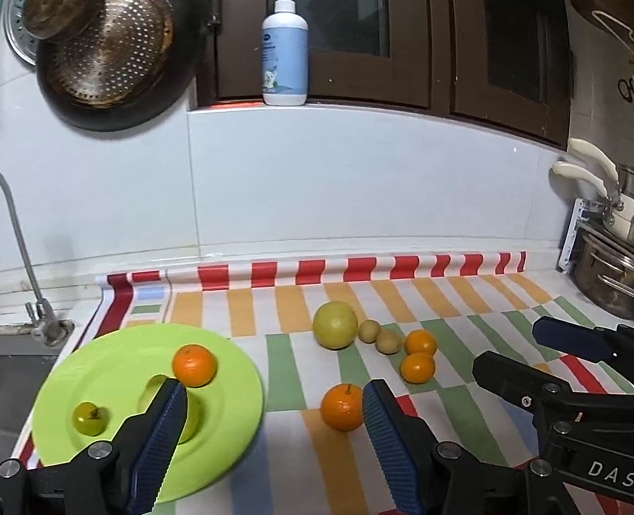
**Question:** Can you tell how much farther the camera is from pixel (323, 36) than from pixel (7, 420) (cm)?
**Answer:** About 21.9 centimeters.

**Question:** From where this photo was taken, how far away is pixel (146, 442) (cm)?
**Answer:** Close to 7.0 centimeters.

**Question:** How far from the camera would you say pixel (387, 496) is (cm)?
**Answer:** I'd say 19.8 centimeters.

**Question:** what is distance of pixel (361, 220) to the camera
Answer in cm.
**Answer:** Around 48.6 centimeters.

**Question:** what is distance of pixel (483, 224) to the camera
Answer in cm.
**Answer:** Estimated at 53.8 centimeters.

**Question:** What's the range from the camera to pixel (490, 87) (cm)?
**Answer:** The depth is 50.1 centimeters.

